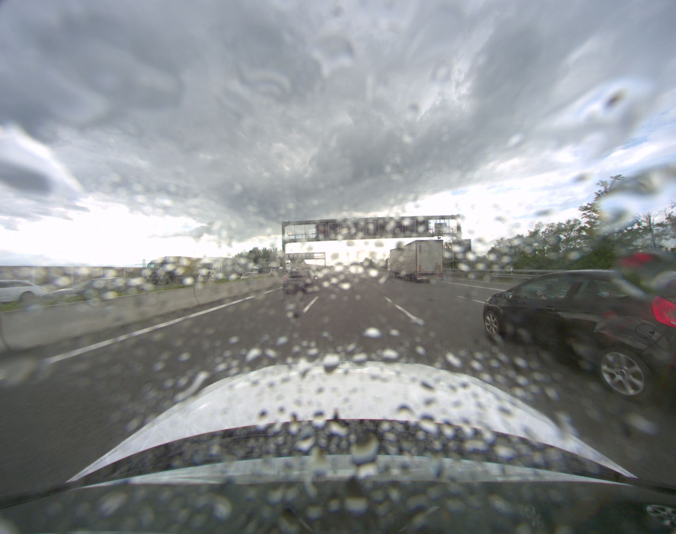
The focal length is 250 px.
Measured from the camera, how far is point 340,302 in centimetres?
1115

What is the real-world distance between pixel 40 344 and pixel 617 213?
146ft

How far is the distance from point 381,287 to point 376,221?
19.2m

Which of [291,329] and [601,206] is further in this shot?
[601,206]

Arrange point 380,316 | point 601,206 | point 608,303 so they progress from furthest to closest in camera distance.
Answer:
point 601,206 → point 380,316 → point 608,303

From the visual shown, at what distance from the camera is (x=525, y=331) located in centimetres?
435

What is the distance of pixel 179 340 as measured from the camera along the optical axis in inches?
216

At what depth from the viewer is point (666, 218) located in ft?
87.8

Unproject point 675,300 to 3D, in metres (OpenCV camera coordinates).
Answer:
(3.30, 0.35, 2.51)

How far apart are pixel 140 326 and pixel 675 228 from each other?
1745 inches

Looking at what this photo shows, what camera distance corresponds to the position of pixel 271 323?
23.4 ft

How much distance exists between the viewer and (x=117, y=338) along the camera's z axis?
5706 mm

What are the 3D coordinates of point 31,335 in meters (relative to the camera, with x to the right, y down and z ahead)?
(-6.30, 1.40, 5.12)

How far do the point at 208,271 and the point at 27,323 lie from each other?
37.1 meters

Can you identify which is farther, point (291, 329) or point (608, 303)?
point (291, 329)

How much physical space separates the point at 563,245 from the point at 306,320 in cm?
5628

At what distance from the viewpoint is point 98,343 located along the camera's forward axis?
5.36 metres

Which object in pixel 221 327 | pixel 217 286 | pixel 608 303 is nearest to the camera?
pixel 608 303

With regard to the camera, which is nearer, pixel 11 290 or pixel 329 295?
pixel 329 295

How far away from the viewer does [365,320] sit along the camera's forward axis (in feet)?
24.2

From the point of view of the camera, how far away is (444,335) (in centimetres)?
549

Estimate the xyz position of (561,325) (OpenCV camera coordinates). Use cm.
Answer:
(321, 86, 371)

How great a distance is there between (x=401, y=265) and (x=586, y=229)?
87.7ft
